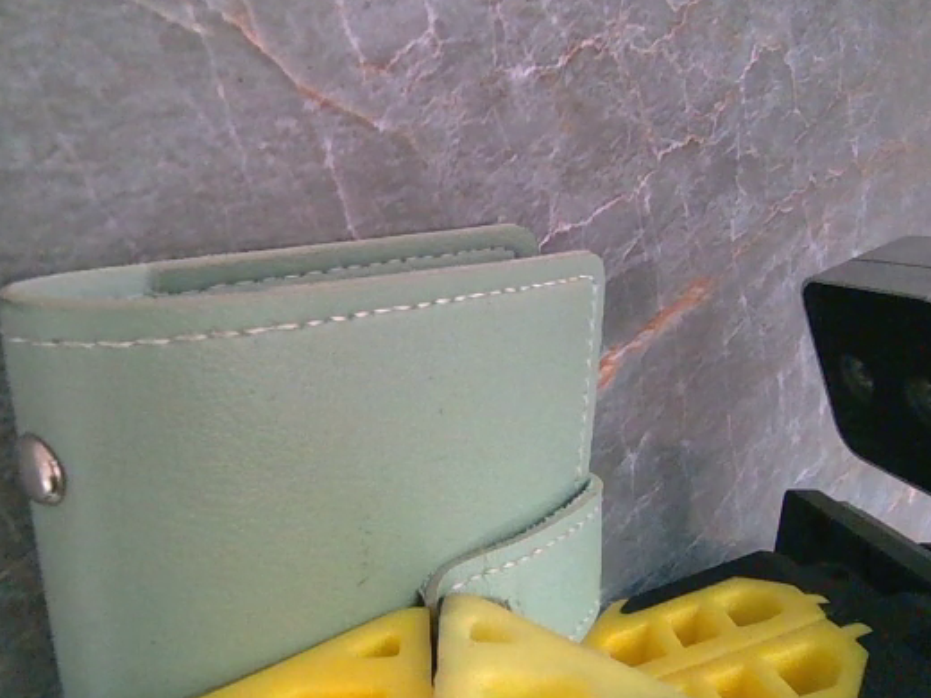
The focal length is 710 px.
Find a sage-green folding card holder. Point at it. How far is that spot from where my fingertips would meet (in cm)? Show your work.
Where the fingertips would meet: at (444, 636), depth ≈ 9.4 cm
Sage-green folding card holder: at (298, 437), depth ≈ 7.1 cm
Forward = object depth - fingertip depth = 7.1 - 9.4 = -2.3 cm
Right of the fingertips ≈ -1.5 cm
Down from the fingertips ≈ -2.8 cm
Distance = sqrt(forward^2 + right^2 + down^2) = sqrt((-2.3)^2 + (-1.5)^2 + (-2.8)^2) = 3.9 cm
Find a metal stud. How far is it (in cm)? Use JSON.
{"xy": [40, 468], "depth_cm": 6.2}
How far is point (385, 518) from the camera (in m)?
0.081
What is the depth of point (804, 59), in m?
0.158
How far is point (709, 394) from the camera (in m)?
0.165
